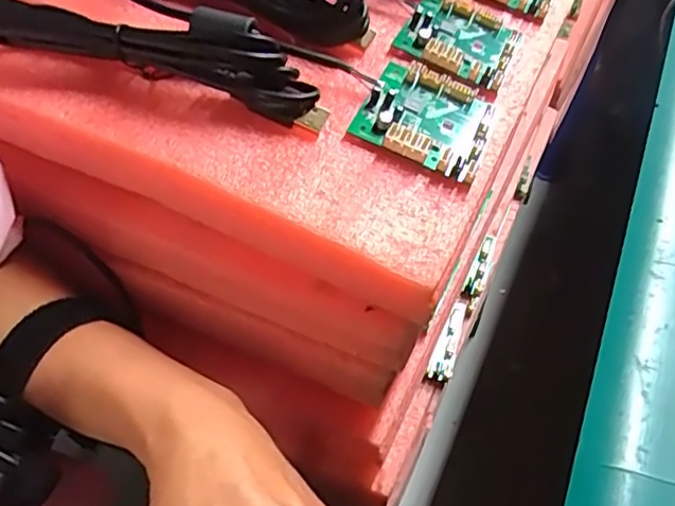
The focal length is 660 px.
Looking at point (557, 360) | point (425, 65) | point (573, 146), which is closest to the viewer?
point (425, 65)

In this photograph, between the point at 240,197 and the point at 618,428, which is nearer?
the point at 618,428

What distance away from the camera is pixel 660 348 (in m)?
0.24

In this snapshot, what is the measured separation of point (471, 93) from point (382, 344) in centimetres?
12.7

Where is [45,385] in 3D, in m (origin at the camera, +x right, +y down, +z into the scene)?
(-0.114, 0.052, 0.269)

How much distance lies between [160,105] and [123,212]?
5.1 cm

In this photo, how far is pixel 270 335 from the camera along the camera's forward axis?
1.027 ft

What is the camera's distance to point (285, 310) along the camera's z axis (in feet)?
0.98

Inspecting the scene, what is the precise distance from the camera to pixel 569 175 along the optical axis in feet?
4.56

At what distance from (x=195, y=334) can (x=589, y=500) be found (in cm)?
20.3

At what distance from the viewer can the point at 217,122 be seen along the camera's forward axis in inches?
11.23

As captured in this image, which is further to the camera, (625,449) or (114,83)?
(114,83)

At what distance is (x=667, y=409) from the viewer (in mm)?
219

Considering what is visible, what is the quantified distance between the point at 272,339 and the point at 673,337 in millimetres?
173

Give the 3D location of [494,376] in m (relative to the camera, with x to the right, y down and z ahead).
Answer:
(0.290, 0.226, 1.207)

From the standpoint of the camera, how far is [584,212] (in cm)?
135.8

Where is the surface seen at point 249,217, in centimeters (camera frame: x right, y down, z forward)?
(-3.5, -1.4, 26.5)

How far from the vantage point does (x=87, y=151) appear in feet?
0.93

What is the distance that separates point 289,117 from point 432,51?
0.293ft

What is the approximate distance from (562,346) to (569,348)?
1.4 centimetres

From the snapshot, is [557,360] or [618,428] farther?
[557,360]

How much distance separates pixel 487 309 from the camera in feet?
3.83

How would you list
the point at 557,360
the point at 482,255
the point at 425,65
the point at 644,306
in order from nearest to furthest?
1. the point at 644,306
2. the point at 425,65
3. the point at 482,255
4. the point at 557,360
